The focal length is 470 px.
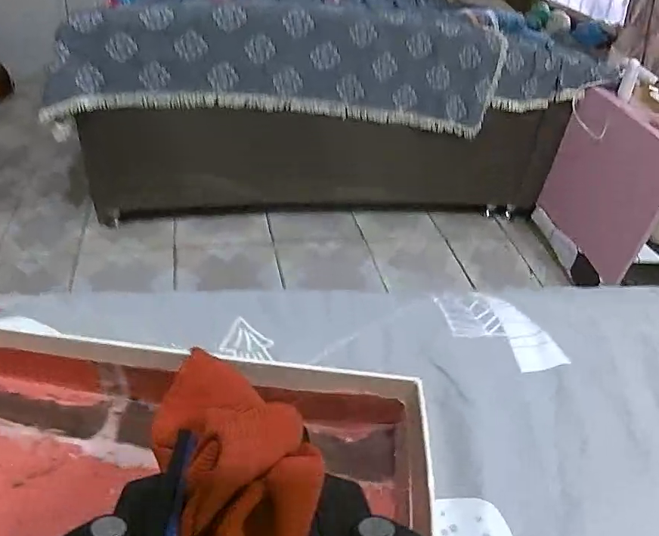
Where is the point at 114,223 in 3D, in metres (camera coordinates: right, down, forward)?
(-0.701, -0.160, 1.420)

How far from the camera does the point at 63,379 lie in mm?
170

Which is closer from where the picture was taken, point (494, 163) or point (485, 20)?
point (494, 163)

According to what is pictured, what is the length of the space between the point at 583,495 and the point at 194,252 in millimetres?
1321

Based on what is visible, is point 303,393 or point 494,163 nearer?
point 303,393

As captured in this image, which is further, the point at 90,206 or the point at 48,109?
the point at 90,206

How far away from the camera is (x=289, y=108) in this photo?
1266mm

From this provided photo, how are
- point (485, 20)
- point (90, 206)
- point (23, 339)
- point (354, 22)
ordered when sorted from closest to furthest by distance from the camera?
point (23, 339)
point (354, 22)
point (90, 206)
point (485, 20)

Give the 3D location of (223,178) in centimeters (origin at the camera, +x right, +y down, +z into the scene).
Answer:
(-32.0, -28.2, 140.0)

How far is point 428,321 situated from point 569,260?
1619 millimetres

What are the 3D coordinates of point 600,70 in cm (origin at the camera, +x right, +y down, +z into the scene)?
(102.7, -73.6, 139.6)

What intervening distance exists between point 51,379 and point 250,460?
0.131 metres

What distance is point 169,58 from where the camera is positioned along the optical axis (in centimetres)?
107.6

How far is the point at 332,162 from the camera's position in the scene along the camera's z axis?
145.0cm

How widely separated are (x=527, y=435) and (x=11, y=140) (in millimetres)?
2402

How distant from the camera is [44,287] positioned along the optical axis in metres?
1.167

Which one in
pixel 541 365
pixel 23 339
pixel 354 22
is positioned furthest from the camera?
pixel 354 22

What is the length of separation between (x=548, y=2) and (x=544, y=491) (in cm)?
308.0

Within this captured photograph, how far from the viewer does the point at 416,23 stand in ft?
3.894

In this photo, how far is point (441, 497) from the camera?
161 millimetres

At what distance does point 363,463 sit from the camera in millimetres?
169

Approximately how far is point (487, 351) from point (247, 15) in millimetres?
1123

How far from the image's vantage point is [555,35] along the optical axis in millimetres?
2163
